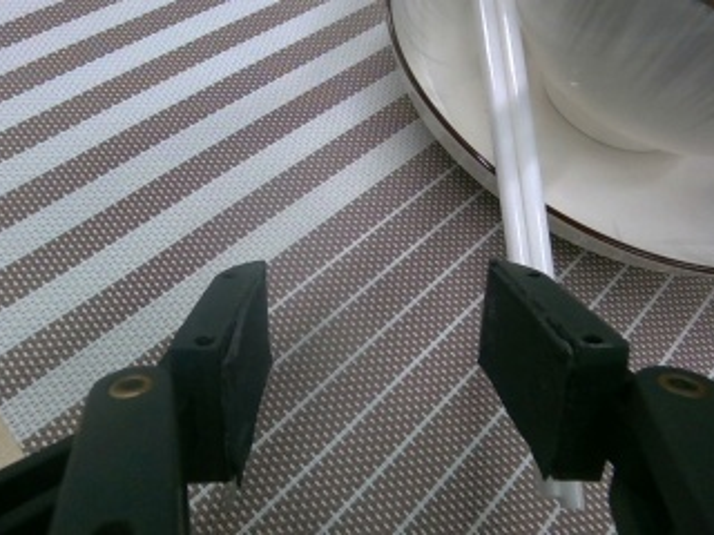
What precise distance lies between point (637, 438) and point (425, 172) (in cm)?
11.8

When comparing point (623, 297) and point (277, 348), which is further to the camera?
point (623, 297)

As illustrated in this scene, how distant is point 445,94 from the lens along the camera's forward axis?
172mm

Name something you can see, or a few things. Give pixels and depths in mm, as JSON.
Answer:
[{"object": "striped placemat", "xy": [134, 190], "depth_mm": 146}]

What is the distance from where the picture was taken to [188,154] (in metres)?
0.155

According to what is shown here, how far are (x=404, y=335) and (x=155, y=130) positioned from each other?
10.6 cm

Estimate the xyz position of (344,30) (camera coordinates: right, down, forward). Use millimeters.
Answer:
(-5, -96, 195)

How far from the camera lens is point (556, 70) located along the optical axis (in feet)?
0.484

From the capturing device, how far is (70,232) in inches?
5.36

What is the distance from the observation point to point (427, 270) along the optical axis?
0.496 feet

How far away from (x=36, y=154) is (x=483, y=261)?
0.474ft

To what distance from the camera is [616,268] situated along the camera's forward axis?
164 mm

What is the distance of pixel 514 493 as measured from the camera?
0.413ft

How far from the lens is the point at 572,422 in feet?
0.241

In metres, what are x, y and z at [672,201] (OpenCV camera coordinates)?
(0.108, -0.023, 0.171)

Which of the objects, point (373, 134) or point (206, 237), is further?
point (373, 134)

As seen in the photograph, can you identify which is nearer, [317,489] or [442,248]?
[317,489]

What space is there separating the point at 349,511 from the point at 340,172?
102 mm
